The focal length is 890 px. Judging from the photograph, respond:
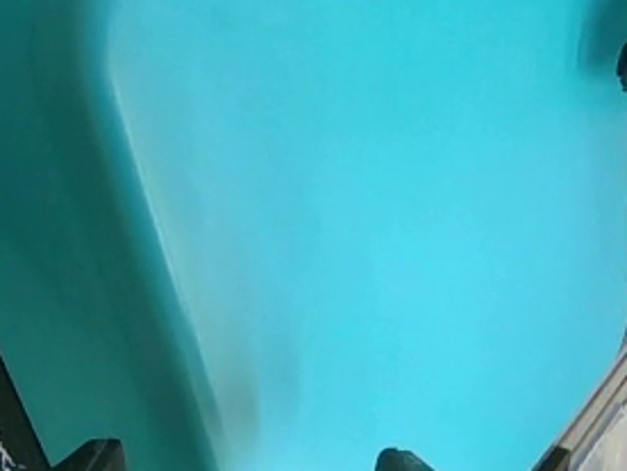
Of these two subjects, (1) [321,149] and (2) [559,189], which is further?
(2) [559,189]

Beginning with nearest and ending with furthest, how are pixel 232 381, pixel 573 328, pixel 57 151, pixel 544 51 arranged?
pixel 57 151 < pixel 232 381 < pixel 544 51 < pixel 573 328

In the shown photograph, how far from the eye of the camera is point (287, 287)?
0.155 metres

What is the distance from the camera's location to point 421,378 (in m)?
0.198

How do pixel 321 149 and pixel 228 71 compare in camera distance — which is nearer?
pixel 228 71

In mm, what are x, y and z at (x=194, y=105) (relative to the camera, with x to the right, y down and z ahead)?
(-18, -19, 132)

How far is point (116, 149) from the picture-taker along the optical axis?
123 mm

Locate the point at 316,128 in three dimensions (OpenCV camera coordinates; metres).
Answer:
(0.000, -0.018, 0.156)

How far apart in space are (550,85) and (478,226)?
0.044 metres

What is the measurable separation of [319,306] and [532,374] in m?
0.104

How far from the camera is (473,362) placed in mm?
217

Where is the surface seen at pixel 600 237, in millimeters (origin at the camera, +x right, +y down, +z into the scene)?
(84, 1, 268)

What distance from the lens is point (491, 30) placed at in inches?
7.89

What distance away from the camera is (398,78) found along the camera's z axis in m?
0.174

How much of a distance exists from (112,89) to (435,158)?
8.6 cm

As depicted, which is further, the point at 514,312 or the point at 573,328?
the point at 573,328

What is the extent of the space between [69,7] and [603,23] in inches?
6.60

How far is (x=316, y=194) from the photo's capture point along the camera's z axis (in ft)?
0.519

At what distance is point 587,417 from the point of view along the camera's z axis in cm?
69.4

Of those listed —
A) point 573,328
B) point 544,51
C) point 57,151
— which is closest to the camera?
point 57,151

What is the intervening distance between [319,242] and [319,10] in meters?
0.039

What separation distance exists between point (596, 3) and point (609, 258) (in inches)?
3.08

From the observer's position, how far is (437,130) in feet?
0.619
